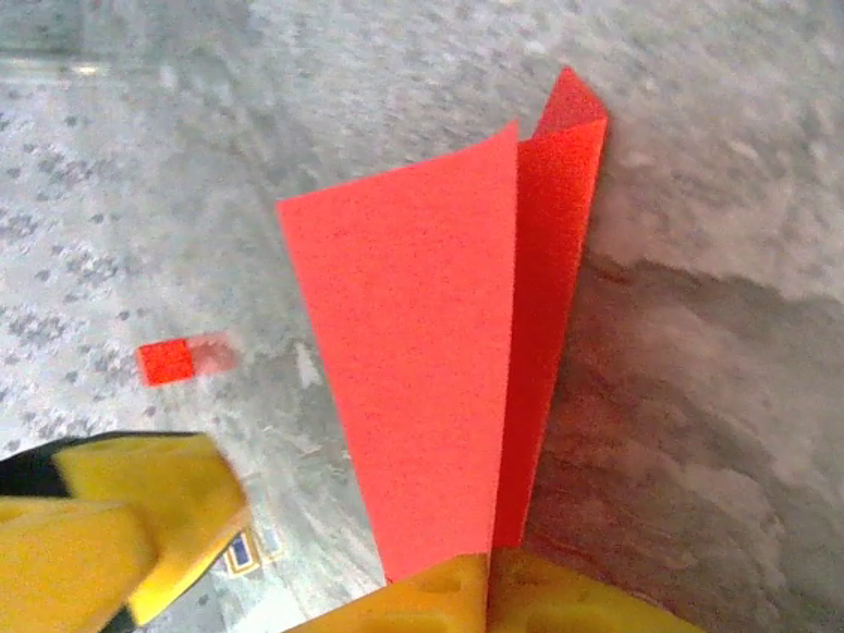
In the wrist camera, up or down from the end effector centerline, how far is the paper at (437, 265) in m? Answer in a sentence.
Nudge it 0.041m up.

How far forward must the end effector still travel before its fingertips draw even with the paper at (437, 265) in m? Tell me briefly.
Around 0.038m forward.

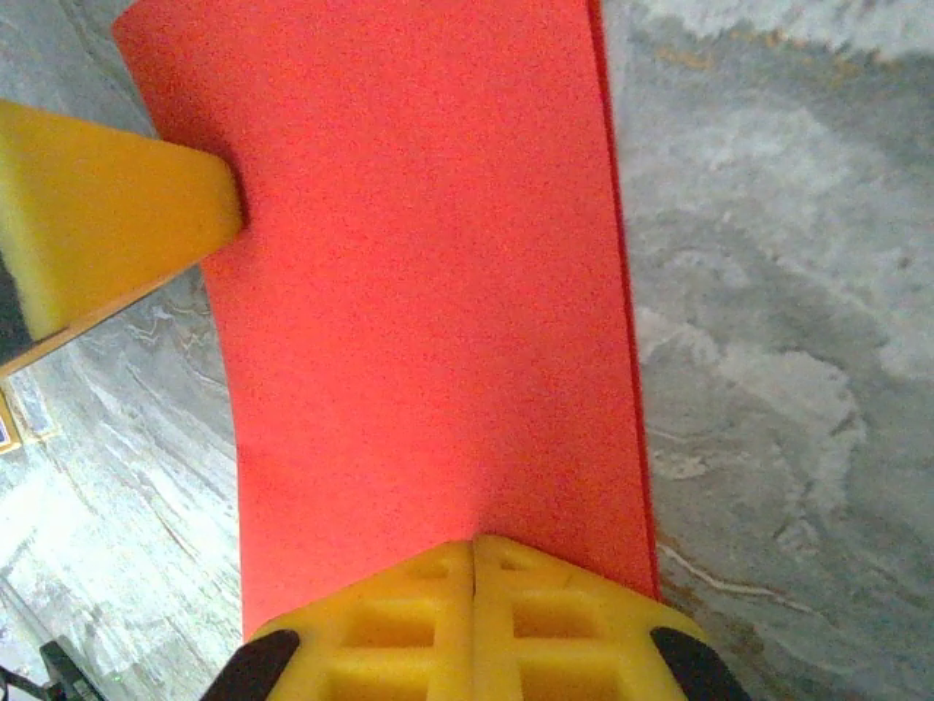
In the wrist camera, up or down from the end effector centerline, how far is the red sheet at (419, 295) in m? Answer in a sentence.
Nudge it 0.043m up.

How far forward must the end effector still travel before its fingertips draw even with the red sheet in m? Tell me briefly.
Around 0.012m forward.

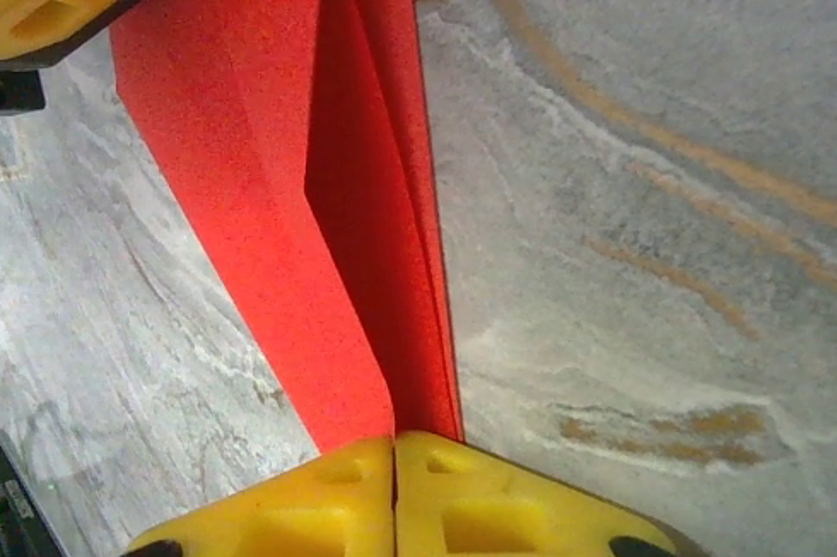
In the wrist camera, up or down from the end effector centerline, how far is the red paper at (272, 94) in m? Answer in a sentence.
Nudge it 0.045m up.

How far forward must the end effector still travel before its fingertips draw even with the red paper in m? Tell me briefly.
Around 0.033m forward.

